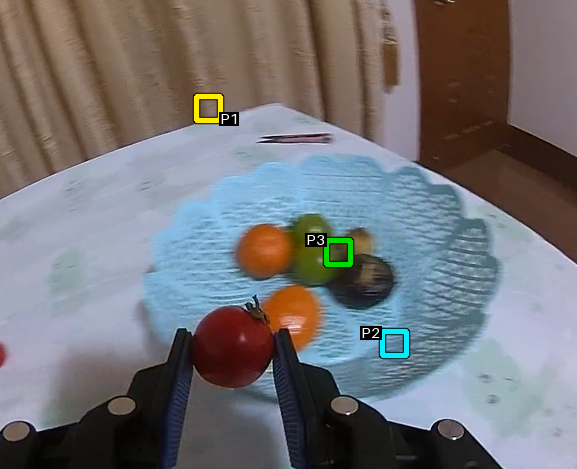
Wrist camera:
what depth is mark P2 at Roughly 7.7 in
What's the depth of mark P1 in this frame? Roughly 34.1 in
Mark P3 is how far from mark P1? Roughly 29.3 in
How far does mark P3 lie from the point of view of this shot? Roughly 9.8 in
